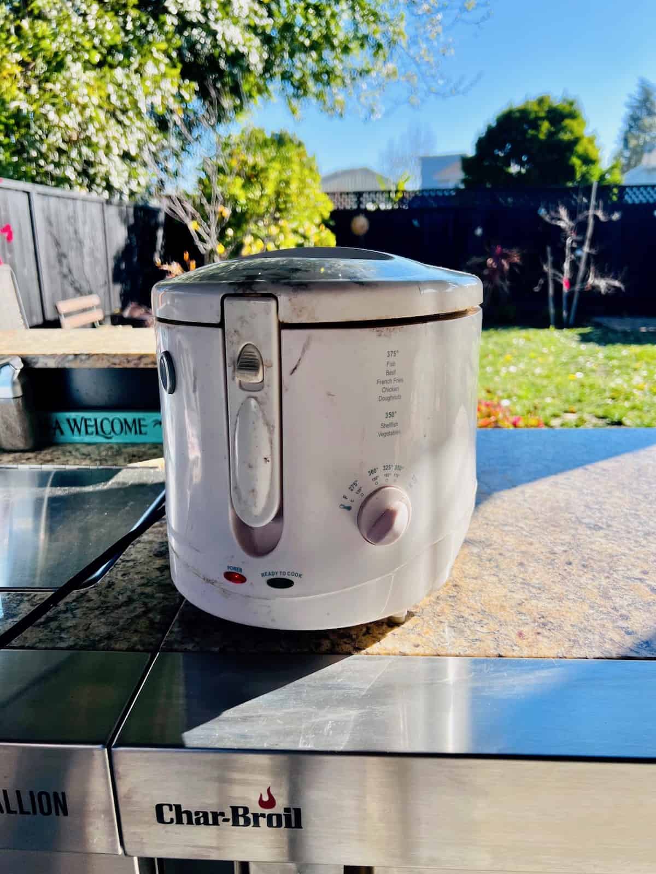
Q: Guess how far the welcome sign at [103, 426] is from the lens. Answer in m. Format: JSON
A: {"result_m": 1.35}
